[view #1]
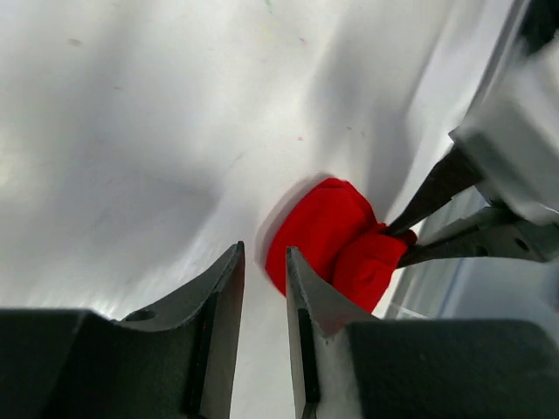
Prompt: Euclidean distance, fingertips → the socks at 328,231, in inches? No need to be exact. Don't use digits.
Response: three inches

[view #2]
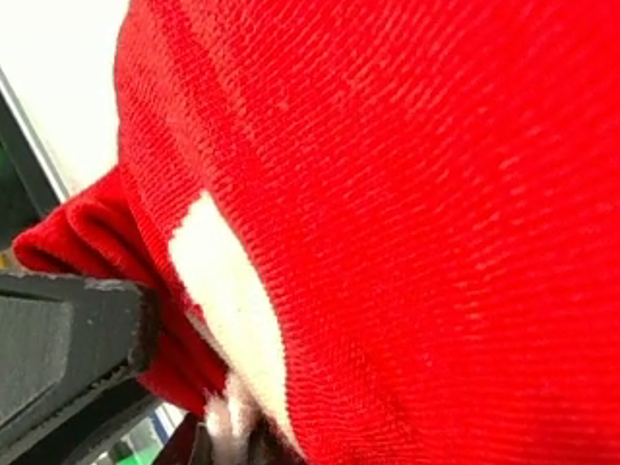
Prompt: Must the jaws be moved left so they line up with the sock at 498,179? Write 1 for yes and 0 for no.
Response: 0

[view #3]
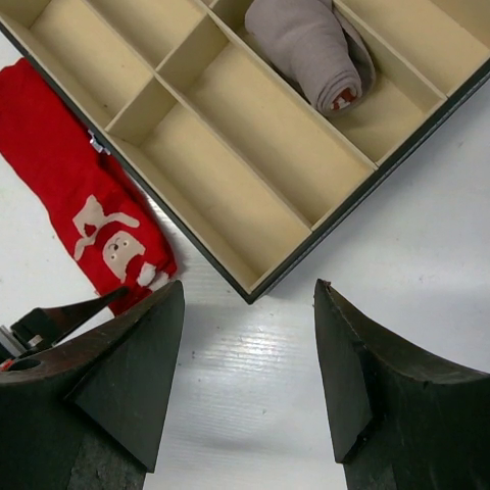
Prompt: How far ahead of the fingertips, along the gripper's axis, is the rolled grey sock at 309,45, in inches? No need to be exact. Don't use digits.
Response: seven inches

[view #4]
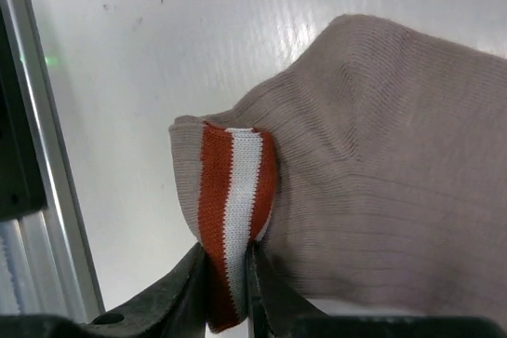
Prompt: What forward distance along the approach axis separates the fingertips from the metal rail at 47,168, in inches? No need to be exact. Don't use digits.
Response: three inches

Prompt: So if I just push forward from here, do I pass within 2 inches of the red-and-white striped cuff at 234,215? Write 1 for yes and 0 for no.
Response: 1

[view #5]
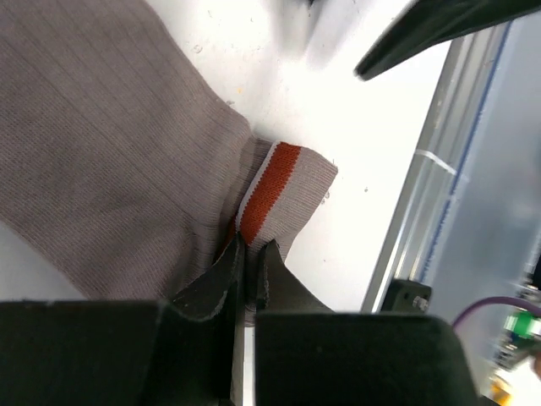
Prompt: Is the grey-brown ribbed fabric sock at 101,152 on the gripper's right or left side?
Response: left

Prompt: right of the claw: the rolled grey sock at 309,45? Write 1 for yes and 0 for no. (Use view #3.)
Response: 1

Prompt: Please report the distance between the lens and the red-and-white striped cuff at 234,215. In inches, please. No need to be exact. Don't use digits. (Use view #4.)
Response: five inches

